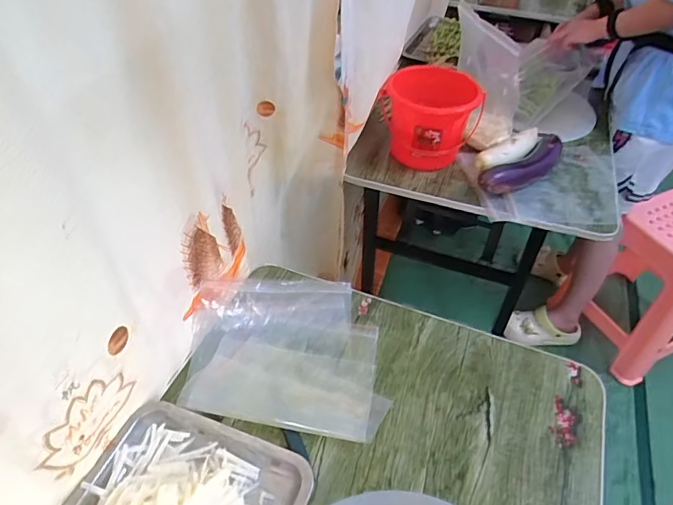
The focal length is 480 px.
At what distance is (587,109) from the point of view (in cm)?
127.6

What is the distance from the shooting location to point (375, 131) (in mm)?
1164

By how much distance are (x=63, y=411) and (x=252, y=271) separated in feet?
1.306

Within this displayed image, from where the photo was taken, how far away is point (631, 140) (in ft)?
3.841

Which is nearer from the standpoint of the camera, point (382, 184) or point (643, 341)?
point (382, 184)

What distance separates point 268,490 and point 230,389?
0.139 m

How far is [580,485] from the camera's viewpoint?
62.5 centimetres

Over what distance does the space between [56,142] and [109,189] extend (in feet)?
0.270

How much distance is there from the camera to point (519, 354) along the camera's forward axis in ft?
2.472

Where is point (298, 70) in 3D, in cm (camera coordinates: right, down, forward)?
(-6.7, -31.9, 84.4)

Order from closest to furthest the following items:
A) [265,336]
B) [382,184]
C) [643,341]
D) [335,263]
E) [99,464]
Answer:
1. [99,464]
2. [265,336]
3. [382,184]
4. [335,263]
5. [643,341]

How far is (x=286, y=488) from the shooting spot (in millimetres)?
602

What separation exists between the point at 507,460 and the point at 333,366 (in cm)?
27.0

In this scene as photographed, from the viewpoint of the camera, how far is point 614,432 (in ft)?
4.561

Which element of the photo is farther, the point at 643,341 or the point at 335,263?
the point at 643,341

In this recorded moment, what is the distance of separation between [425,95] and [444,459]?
2.367ft

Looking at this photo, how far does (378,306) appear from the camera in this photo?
2.667 feet

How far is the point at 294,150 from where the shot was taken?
0.976 meters

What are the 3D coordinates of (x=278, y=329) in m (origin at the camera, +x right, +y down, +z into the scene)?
(-0.091, 0.122, 0.765)

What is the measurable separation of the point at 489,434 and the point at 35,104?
2.122 feet

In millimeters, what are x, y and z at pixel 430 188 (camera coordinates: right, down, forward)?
(203, -138, 1031)

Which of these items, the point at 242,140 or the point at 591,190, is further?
the point at 591,190

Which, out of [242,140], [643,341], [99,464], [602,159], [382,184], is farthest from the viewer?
[643,341]
